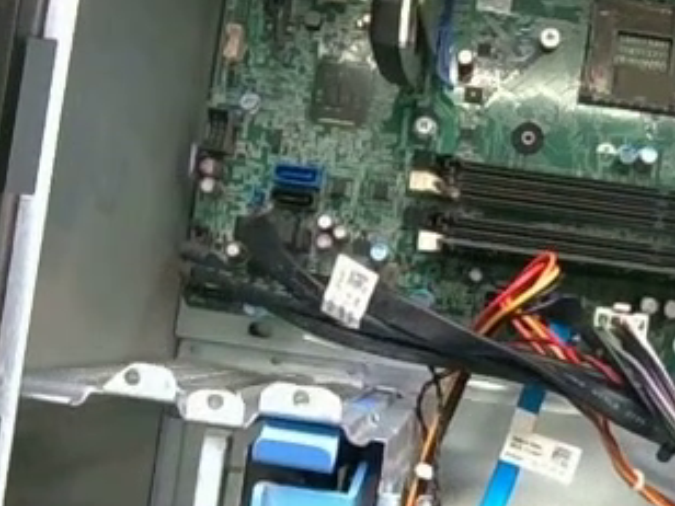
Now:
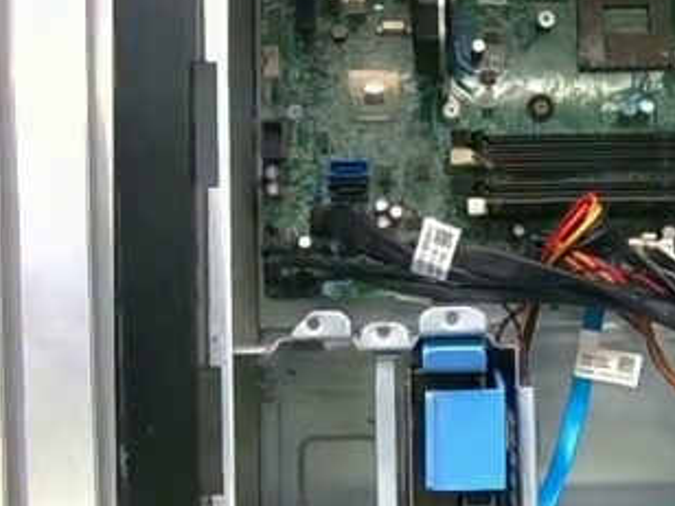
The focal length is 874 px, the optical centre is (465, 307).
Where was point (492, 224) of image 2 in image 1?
[450, 261]
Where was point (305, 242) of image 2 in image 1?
[232, 250]
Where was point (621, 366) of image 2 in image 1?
[555, 457]
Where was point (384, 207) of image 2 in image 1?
[328, 224]
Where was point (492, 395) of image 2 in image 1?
[338, 500]
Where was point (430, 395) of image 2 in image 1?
[261, 488]
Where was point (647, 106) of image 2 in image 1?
[650, 154]
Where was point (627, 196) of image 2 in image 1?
[603, 258]
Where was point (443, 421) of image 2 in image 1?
out of view
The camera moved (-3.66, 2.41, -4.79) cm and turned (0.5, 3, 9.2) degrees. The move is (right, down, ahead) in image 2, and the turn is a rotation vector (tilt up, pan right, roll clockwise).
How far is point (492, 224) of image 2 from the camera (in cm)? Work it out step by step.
Match in image 1: (450, 261)
Lens distortion: small
With the camera's turn undone = (450, 261) rotated by (-0.5, -3, -9.2) degrees = (398, 275)
Parallax in x = 398 - 492 = -94 px
Pixels from centre = 398 - 465 = -67 px
Depth = (focal length × move right - pixels from centre × move ahead) / parallax = (874 × (-3.66) - (-67) × (-4.79)) / (-94) = (-3198.84 - 320.93) / (-94) = -3519.77 / (-94) = 37.4 cm
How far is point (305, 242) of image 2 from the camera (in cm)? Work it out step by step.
Match in image 1: (232, 250)
Lens distortion: small
With the camera's turn undone = (232, 250) rotated by (-0.5, -3, -9.2) degrees = (177, 299)
Parallax in x = 177 - 305 = -128 px
Pixels from centre = 177 - 465 = -288 px
Depth = (focal length × move right - pixels from centre × move ahead) / parallax = (874 × (-3.66) - (-288) × (-4.79)) / (-128) = (-3198.84 - 1379.52) / (-128) = -4578.36 / (-128) = 35.8 cm
